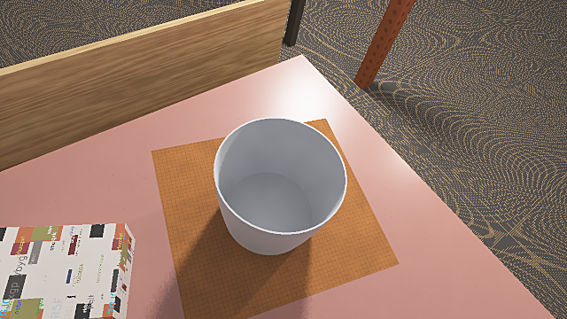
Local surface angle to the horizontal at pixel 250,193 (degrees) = 0
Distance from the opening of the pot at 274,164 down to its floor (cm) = 18.8
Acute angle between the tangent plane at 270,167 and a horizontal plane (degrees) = 81
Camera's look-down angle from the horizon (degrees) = 56
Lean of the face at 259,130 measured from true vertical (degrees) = 4
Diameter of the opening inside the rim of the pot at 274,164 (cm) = 24.8
